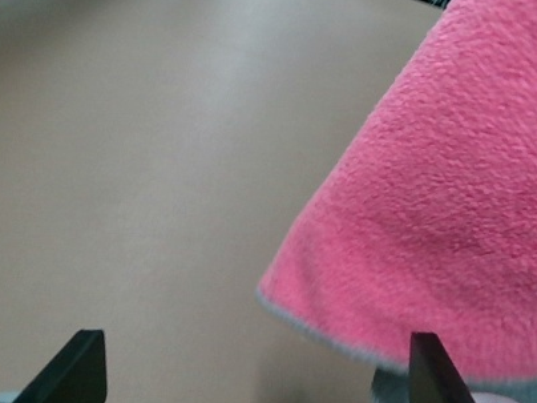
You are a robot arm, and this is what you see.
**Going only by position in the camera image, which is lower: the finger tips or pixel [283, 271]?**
The finger tips are lower in the camera image.

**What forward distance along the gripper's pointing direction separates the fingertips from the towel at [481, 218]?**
Something like 43 millimetres.

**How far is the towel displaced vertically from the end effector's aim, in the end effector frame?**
30 millimetres up in the tool frame.

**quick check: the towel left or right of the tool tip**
Right, that's it.

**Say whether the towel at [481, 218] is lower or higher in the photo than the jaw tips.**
The towel at [481, 218] is higher in the photo.

